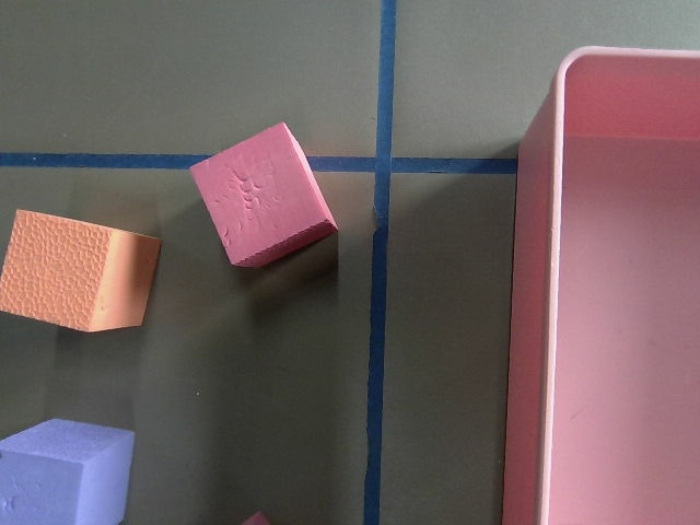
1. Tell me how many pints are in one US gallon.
There are eight pints in one US gallon.
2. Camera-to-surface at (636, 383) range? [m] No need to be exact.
0.32
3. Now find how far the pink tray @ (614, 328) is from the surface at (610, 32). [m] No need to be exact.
0.19
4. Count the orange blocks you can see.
There is one orange block.
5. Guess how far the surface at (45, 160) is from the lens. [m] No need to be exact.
0.36
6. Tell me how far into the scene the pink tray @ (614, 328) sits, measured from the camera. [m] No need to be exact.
0.32
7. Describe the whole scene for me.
Several colored foam-like blocks are spread over a dark grayish surface marked with crossing blue lines. A pink, open container with raised sides takes up the right side of the view, and some of the blocks are cut off by the edges of the photo.
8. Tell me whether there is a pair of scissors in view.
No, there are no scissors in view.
